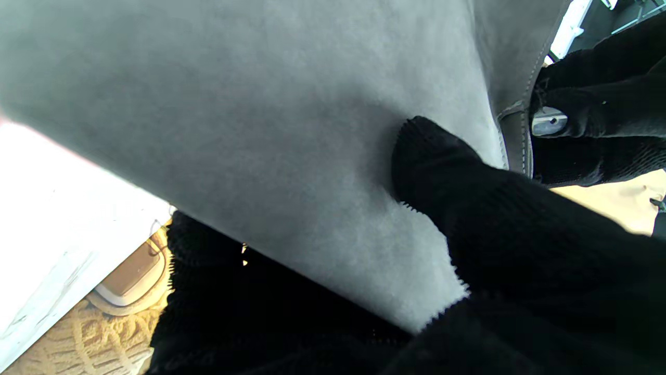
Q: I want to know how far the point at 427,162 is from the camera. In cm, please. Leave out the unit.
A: 8.4
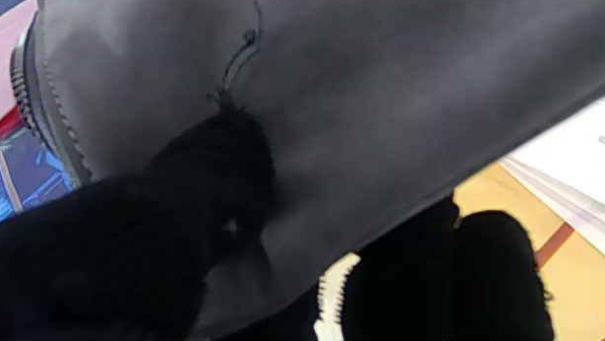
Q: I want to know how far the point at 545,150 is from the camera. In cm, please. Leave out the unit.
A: 44.9
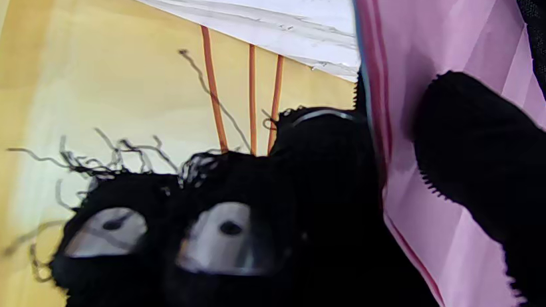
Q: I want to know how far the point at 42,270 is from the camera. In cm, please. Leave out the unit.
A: 39.0
